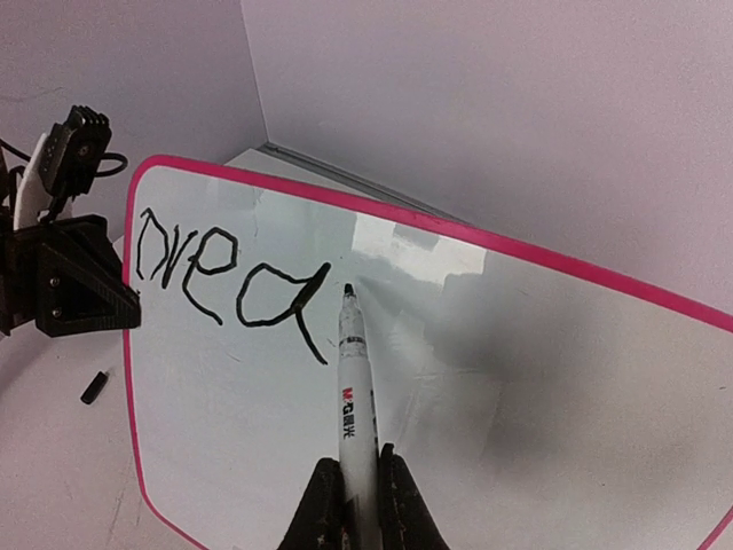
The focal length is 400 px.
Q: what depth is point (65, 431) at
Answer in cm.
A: roughly 33.4 cm
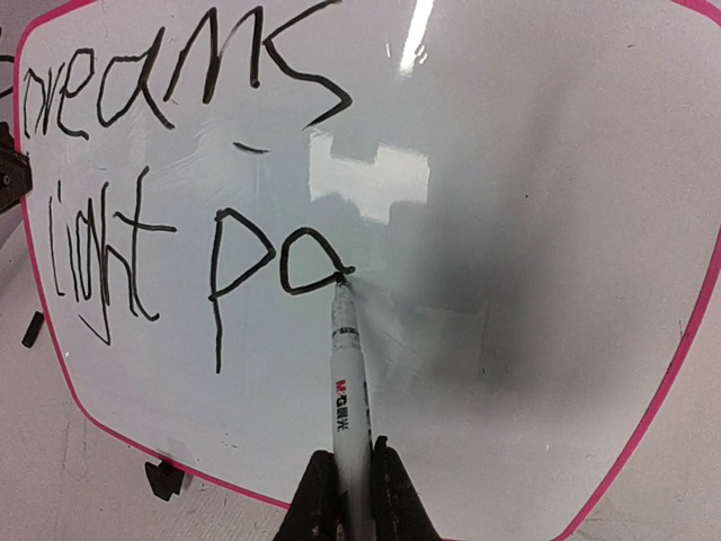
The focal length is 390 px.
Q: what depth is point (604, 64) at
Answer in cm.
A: roughly 9.0 cm
